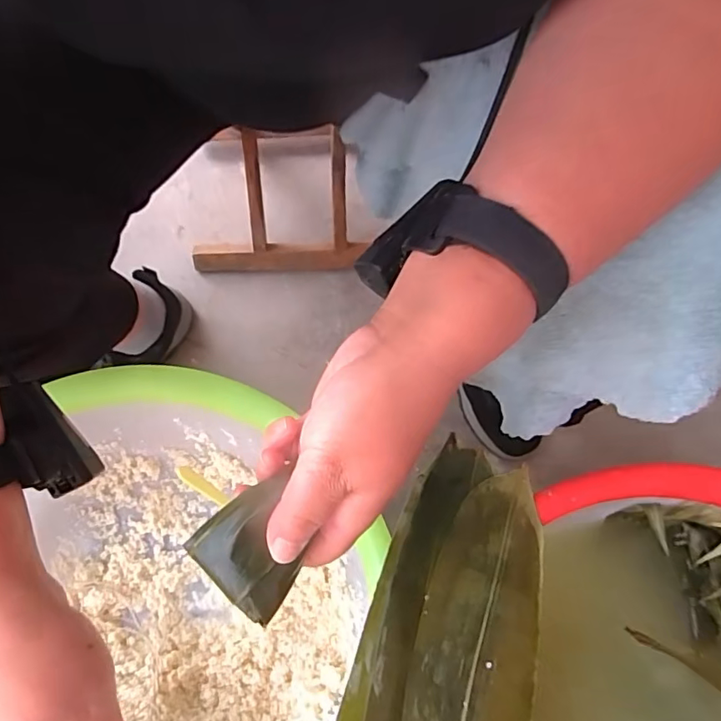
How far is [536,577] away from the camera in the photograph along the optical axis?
1.150ft

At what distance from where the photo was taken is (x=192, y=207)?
0.863 m

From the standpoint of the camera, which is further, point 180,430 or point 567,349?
point 180,430

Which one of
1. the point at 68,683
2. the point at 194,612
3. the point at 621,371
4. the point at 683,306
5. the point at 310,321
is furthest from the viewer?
the point at 310,321

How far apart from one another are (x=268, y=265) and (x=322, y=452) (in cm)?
63.5

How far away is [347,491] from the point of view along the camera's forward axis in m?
0.233

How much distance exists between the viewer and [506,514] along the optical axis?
0.363m

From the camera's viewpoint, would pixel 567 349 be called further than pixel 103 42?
Yes

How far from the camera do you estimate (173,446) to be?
1.456 ft

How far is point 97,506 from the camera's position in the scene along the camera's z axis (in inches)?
17.18

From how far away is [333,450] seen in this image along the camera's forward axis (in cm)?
23.0

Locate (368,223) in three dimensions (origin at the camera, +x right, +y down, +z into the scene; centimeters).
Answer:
(0.5, -20.0, 86.1)

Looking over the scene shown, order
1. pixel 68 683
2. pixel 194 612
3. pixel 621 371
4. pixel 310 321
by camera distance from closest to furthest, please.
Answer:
pixel 68 683 → pixel 621 371 → pixel 194 612 → pixel 310 321

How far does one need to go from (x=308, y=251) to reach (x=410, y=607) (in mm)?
594

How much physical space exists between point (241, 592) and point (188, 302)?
24.24 inches

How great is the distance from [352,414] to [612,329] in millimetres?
164

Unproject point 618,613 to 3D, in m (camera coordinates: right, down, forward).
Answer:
(0.205, 0.206, 0.410)

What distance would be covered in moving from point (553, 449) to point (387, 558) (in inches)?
20.59

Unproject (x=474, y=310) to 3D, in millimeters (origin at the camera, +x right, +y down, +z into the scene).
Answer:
(47, -18, 238)

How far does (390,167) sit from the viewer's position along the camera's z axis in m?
0.431

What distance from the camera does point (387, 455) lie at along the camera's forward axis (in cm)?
23.1

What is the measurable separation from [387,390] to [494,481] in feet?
0.594

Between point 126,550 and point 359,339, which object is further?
point 126,550
